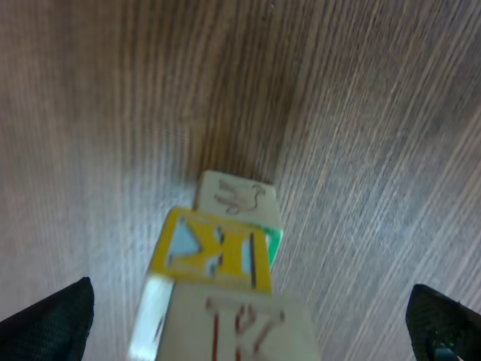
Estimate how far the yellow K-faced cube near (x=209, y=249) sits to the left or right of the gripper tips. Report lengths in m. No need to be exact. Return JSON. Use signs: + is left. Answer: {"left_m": 0.01}
